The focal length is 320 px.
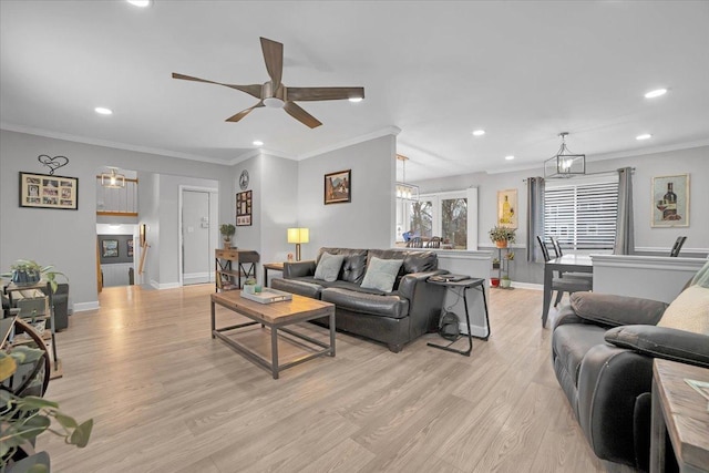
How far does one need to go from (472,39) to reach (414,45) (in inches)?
16.2

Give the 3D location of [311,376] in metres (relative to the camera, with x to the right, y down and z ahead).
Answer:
(-0.34, 1.10, 2.49)

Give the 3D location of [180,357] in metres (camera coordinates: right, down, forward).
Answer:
(-1.58, 1.09, 2.86)

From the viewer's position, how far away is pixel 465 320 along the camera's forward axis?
356 centimetres

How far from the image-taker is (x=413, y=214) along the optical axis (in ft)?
27.4

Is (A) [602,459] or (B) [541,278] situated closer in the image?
(A) [602,459]

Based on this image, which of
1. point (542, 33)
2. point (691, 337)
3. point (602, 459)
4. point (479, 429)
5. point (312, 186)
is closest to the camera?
point (691, 337)

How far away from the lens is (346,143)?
15.7 ft

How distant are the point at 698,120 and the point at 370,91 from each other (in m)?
4.14

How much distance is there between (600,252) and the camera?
5.70 meters

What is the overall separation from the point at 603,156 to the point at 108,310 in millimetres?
8438

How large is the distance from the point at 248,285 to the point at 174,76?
6.22 ft

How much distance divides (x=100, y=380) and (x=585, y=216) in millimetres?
7270

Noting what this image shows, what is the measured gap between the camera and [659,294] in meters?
2.62

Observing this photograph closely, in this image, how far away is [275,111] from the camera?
365 cm

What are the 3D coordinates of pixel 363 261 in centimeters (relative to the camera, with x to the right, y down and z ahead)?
(13, 34, 422)

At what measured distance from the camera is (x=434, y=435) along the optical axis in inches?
70.3

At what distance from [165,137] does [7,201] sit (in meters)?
2.09

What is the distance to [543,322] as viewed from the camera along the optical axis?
3.80 meters

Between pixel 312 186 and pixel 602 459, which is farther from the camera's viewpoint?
pixel 312 186

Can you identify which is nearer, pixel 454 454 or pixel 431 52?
pixel 454 454

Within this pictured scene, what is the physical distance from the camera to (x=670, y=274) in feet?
8.46

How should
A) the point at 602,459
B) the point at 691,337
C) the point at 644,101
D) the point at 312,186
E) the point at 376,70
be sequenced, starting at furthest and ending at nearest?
the point at 312,186
the point at 644,101
the point at 376,70
the point at 602,459
the point at 691,337
